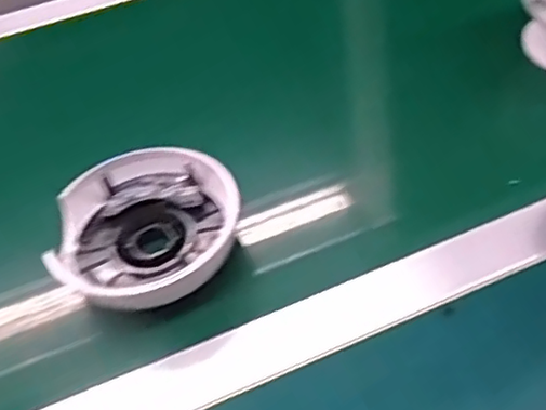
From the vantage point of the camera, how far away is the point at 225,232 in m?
0.436

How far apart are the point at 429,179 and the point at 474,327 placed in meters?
0.632

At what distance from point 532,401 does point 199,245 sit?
22.1 cm

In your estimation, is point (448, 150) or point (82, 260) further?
point (448, 150)

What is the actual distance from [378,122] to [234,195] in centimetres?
57.6

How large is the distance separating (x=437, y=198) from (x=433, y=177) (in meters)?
0.034

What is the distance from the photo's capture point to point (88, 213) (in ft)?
1.518

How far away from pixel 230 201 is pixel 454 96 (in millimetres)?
581

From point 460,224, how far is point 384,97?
9.19 inches

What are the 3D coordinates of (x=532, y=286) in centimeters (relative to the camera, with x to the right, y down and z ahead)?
(15.5, 4.8, 39.3)

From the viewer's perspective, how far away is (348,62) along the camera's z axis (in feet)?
3.049

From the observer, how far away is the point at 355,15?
0.879m

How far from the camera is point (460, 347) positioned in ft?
1.315

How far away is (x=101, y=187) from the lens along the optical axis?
467 mm

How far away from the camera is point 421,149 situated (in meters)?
0.991

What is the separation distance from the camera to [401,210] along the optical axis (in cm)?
103.3

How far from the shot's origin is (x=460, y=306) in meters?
0.398

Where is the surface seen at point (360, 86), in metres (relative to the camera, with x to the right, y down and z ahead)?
(0.125, -0.168, 0.947)

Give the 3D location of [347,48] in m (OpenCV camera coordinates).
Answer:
(0.103, -0.214, 0.916)
